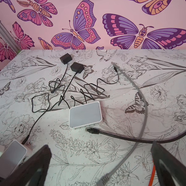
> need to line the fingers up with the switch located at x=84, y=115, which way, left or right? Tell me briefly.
From what I can see, left.
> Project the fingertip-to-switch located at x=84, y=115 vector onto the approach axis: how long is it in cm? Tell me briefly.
About 20 centimetres, forward only.
